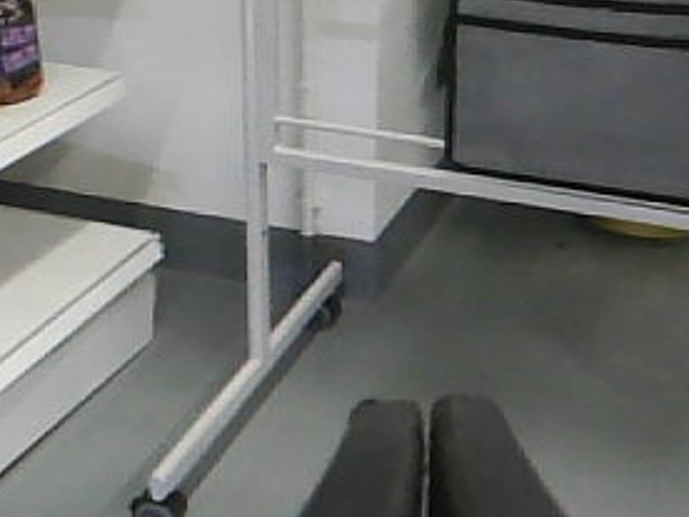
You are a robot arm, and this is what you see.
- Can you tell how far pixel (652, 378) is from the camera (m)? A rough figure will do.
- about 1.9 m
- Quick one: depth of pixel (355, 33) (m)? A rough figure will do.
- about 1.8 m
- Calculate the distance from pixel (310, 98) to pixel (670, 468). I need it in m. A rough figure will do.
- about 0.8 m
- Report the depth value at pixel (670, 468). I need it in m. A rough figure will do.
- about 1.7 m
- How far is pixel (293, 3) located from pixel (325, 430) (m)? A rough figure will do.
- about 0.6 m
- Give me the depth of pixel (293, 3). I need it in m. A rough figure will do.
- about 1.8 m
- Tell me the distance from the viewpoint to pixel (325, 430). I need it in m. A rough figure will do.
- about 1.7 m
- How far away from the viewer does pixel (310, 98) sit (m)? A rough figure will do.
- about 1.9 m
